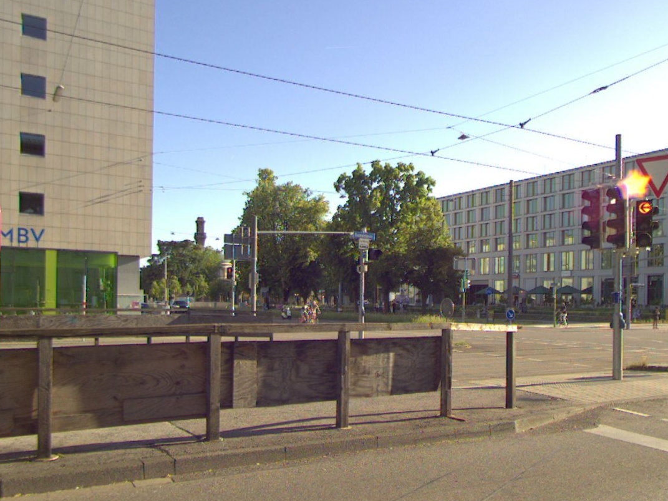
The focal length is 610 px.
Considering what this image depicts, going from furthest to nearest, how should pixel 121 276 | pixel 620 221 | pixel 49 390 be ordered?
pixel 121 276 > pixel 620 221 > pixel 49 390

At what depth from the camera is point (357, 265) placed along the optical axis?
244 ft

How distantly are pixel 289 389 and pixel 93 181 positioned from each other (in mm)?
35220

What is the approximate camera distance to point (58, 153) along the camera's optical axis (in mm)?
37129

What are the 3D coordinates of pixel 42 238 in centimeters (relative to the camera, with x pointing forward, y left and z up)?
(3632, 1710, 66)

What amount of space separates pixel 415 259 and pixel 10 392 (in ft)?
181

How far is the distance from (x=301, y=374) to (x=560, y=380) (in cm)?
590

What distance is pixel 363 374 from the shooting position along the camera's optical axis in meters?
6.61

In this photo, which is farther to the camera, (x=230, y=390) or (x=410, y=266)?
(x=410, y=266)

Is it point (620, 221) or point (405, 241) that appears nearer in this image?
point (620, 221)

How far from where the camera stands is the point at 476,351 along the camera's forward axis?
16959 millimetres

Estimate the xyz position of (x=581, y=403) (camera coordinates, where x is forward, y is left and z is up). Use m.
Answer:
(8.34, -3.42, -2.03)

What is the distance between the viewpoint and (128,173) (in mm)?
39056

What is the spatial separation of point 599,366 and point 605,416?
228 inches

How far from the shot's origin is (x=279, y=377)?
6114mm

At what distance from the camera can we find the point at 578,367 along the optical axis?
42.5 ft

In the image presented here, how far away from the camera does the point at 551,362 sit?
14288 millimetres

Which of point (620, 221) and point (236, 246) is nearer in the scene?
point (620, 221)

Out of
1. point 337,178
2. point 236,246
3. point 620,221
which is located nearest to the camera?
point 620,221

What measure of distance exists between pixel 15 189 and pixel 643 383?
35252 millimetres

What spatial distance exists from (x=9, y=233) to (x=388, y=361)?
30661 millimetres

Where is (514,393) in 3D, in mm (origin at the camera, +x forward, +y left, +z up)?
(9076, -2709, -2060)

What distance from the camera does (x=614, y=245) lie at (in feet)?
36.5
